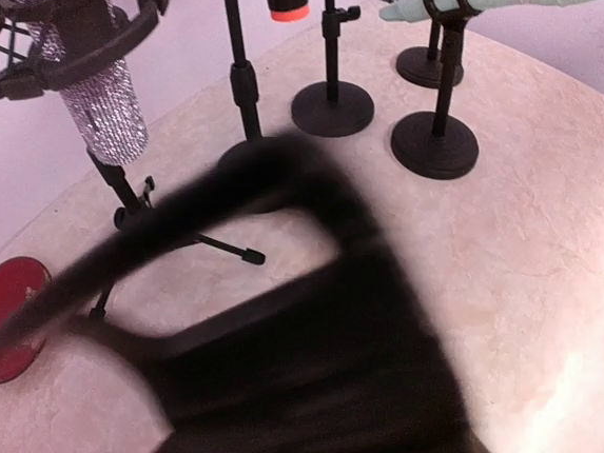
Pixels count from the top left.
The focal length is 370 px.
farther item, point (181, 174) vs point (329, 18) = point (181, 174)
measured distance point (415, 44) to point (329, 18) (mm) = 304
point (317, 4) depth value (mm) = 632
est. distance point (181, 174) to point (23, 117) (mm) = 217
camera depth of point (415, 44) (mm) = 599
